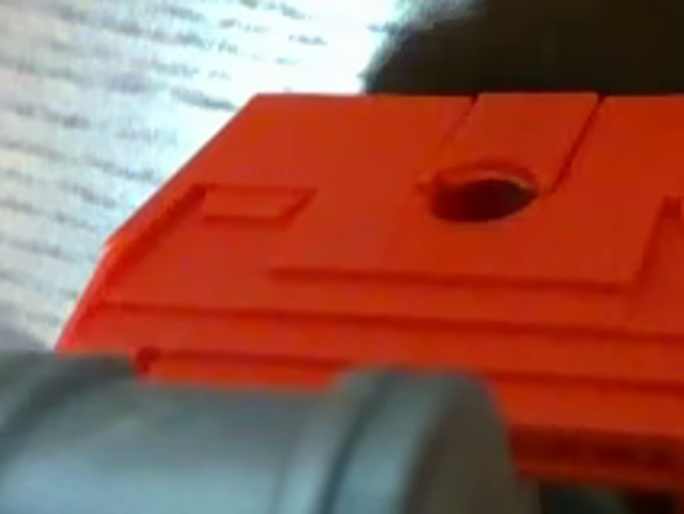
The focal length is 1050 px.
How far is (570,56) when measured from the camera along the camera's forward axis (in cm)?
9.9

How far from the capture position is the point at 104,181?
0.133m

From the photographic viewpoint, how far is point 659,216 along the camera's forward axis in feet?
0.221

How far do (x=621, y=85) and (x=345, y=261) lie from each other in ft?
0.138

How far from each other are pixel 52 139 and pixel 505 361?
0.283 ft

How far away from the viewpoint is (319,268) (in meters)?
0.071

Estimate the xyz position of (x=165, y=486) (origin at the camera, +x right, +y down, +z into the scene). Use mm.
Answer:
(-7, 10, 48)

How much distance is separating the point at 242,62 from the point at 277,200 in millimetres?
41

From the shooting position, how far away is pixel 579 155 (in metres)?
0.076

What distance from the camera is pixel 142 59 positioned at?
4.76 inches

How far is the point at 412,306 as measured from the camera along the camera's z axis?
0.217 feet

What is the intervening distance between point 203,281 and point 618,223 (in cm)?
2.8

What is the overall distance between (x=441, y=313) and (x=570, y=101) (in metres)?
0.026

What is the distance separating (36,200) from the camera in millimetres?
140

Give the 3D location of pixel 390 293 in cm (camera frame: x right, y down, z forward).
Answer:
(0.3, 0.2, 6.8)

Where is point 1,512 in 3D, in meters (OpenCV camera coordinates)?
(-0.014, 0.011, 0.050)

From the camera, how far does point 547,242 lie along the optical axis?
0.222 ft
